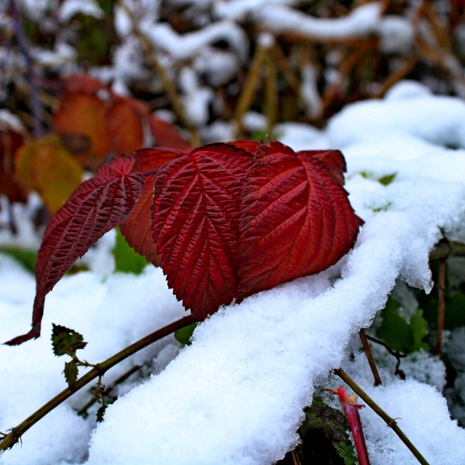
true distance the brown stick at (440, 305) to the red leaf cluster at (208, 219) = 124 mm
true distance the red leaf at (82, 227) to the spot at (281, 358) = 85 mm
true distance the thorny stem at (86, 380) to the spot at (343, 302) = 102 mm
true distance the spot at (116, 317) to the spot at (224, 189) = 95 mm
